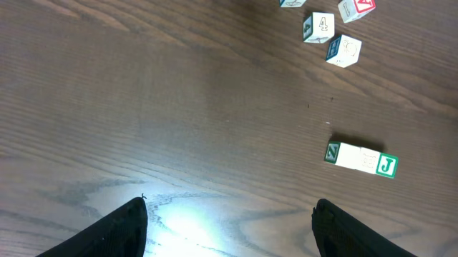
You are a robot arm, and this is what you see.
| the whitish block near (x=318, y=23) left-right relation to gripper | Right |
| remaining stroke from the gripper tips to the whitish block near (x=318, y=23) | 26 centimeters |
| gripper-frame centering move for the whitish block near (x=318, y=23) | 11 centimeters to the right, 6 centimeters up |
